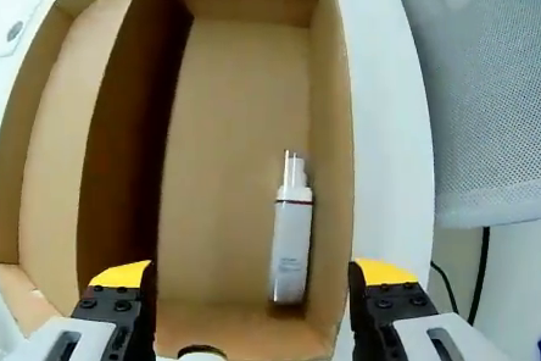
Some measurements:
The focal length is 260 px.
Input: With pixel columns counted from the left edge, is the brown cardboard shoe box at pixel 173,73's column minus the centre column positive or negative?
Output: negative
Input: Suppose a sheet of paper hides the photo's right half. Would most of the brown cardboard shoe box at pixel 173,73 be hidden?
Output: no
